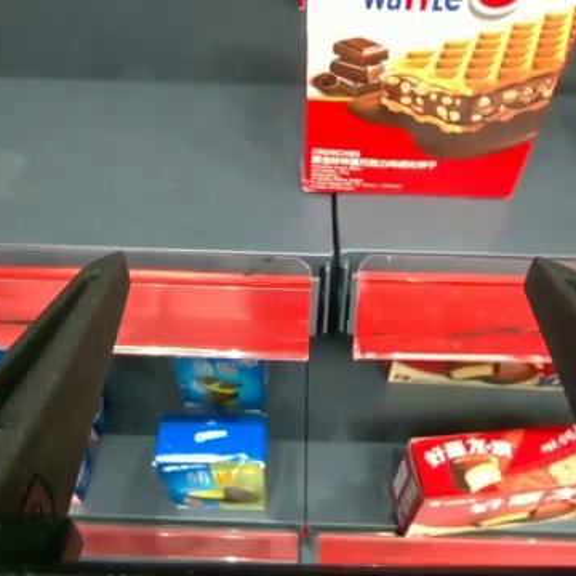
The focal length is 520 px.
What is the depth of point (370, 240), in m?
0.228
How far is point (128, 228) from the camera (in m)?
0.234
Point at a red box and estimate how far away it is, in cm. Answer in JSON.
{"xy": [479, 480], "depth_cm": 46.0}
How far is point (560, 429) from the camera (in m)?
0.486
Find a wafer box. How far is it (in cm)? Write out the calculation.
Position in the image: (432, 71)
Opposite edges: (308, 91), (551, 99)
Apparent size = √((551 - 308)² + (99 - 91)²) = 243 px
True size ≈ 9.6 cm
Depth = focal length · true size / apparent size = 520 · 9.6 / 243 = 20.5 cm
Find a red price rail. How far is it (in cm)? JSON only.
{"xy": [234, 311], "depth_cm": 22.6}
